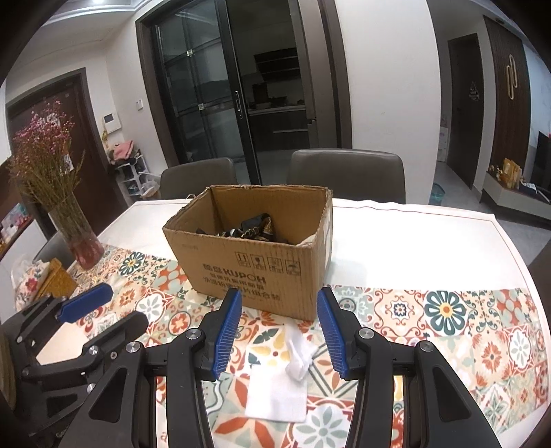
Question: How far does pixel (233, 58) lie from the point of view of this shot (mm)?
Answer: about 1046 millimeters

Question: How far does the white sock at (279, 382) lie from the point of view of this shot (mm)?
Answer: about 234 millimeters

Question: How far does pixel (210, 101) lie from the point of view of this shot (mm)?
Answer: about 1322 millimeters

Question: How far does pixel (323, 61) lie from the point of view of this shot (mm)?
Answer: about 1032 millimeters

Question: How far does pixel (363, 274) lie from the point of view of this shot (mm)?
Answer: about 358 millimeters

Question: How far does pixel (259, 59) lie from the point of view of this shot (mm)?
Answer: about 2480 millimeters

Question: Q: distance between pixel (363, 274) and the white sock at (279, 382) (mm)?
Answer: about 232 millimeters

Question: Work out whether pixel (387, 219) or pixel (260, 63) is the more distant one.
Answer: pixel (260, 63)

